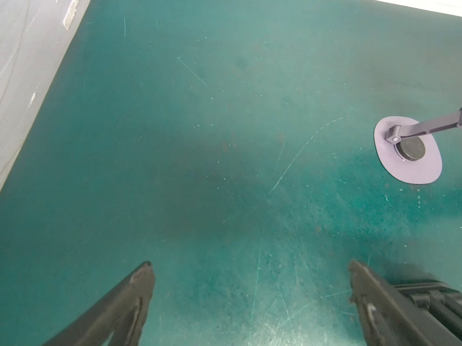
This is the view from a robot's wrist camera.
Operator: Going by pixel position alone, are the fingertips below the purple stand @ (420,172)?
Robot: yes
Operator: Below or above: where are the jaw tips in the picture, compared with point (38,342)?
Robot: above
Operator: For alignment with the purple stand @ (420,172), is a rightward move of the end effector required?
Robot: yes
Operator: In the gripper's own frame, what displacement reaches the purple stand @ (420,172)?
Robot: right by 19.9 cm, down by 2.7 cm, forward by 14.0 cm
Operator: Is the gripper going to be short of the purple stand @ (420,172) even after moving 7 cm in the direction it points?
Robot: yes
